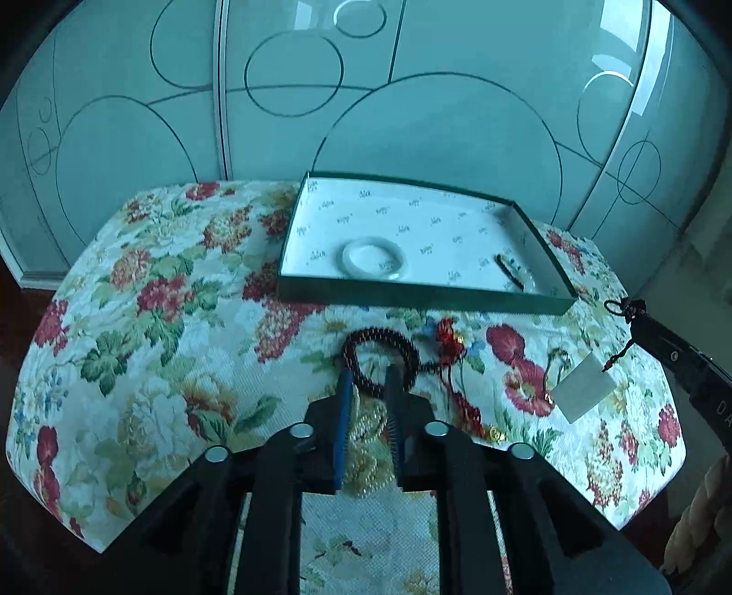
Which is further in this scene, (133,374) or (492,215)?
(492,215)

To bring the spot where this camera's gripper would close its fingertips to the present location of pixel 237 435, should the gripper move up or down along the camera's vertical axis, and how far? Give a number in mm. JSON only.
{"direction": "down", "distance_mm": 57}

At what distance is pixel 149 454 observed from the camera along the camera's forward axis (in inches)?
5.46

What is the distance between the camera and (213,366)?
19.7cm

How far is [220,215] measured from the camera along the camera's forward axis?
1.054ft

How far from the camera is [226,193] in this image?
359 mm

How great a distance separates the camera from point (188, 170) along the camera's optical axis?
15.44 inches

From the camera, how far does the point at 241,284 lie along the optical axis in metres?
0.254

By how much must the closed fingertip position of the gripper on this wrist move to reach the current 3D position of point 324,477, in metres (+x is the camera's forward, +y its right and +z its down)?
(-0.070, -0.011, 0.008)

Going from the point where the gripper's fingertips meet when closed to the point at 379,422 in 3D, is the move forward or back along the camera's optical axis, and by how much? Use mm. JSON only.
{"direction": "forward", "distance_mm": 62}

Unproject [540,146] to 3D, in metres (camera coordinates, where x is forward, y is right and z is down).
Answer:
(0.372, 0.307, -0.285)

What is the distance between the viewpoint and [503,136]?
0.369 m

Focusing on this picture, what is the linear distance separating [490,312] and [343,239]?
18.2 cm

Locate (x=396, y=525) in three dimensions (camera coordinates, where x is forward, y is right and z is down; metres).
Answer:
(0.144, 0.018, 0.145)

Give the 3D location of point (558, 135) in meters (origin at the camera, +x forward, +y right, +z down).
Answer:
(0.347, 0.341, -0.307)

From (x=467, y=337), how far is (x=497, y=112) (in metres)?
0.369

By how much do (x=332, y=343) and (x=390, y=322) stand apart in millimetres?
56

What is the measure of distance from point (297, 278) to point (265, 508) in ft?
0.635

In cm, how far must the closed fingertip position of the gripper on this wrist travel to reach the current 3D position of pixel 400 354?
10.4

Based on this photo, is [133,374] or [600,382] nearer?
[600,382]

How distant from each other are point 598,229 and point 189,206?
90.0 cm

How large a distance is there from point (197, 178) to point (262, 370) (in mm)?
426

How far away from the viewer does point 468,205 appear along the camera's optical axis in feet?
1.313

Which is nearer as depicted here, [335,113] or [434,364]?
[434,364]

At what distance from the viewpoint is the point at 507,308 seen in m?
0.270

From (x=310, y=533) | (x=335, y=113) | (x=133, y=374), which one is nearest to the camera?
(x=310, y=533)

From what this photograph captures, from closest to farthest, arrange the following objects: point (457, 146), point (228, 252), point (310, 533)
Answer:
point (310, 533)
point (228, 252)
point (457, 146)
